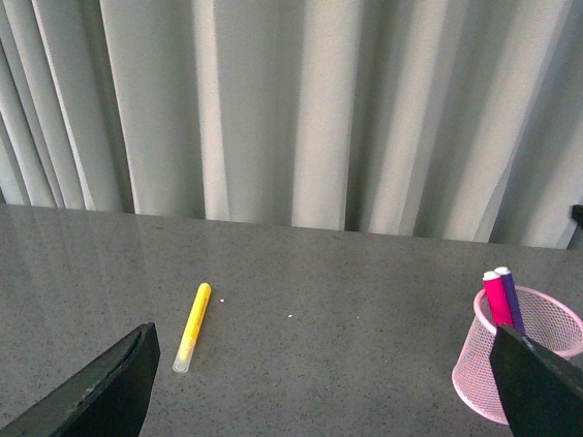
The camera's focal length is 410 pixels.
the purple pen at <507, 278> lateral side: right
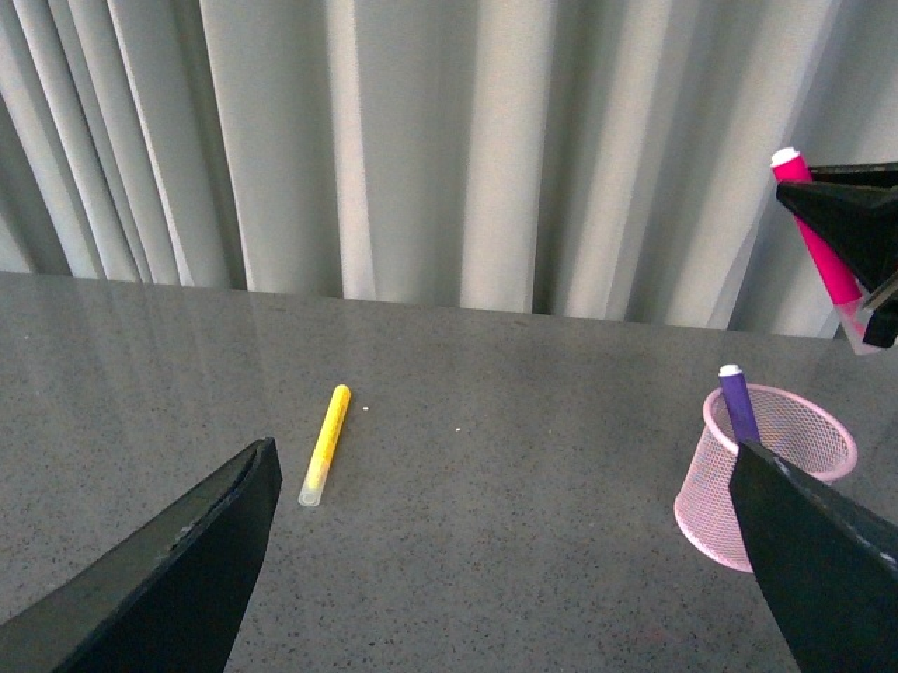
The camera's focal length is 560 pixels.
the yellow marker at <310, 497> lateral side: left
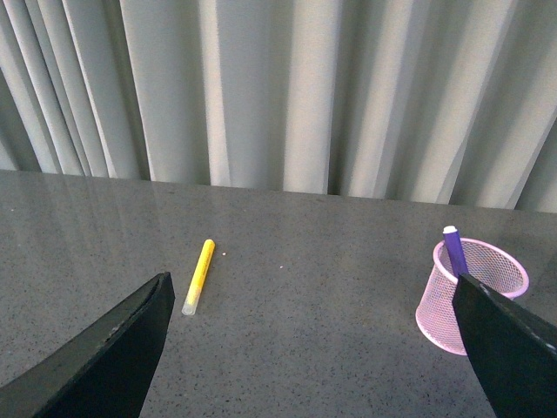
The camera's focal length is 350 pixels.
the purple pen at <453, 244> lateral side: right
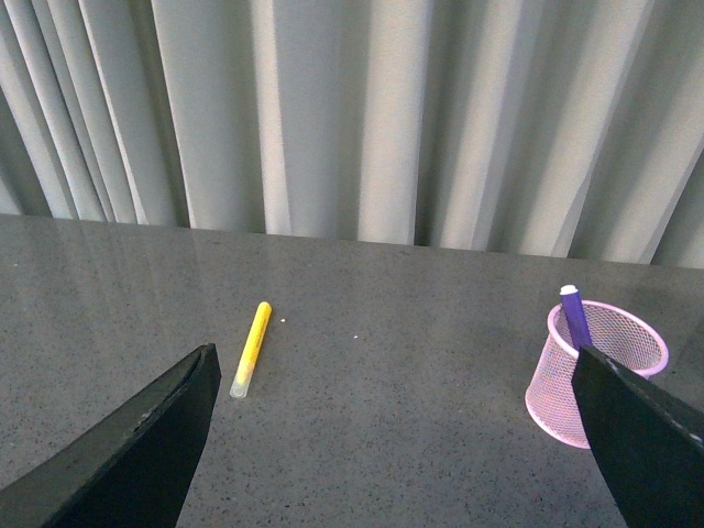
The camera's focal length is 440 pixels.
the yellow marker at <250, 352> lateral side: left
